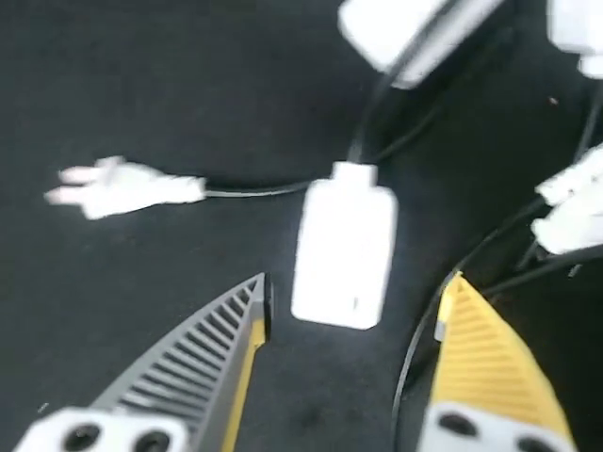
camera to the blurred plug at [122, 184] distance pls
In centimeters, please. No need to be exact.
around 16 centimeters
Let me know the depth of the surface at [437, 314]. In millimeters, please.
around 164 millimeters
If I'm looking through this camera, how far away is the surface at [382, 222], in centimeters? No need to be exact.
around 14 centimeters
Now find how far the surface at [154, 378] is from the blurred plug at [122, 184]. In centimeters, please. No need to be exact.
around 9 centimeters
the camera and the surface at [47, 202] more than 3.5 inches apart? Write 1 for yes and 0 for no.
1
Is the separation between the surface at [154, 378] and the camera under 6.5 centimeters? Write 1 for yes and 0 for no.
0
